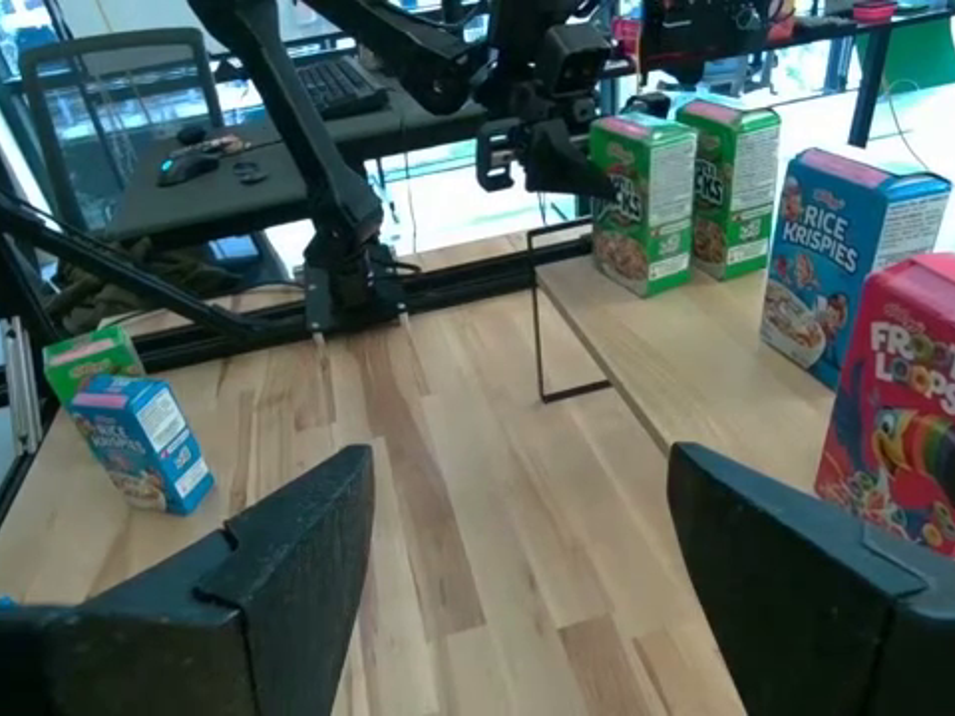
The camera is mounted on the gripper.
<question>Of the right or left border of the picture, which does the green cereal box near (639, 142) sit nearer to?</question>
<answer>right</answer>
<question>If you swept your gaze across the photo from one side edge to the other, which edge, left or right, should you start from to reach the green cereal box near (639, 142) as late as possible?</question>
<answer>left</answer>
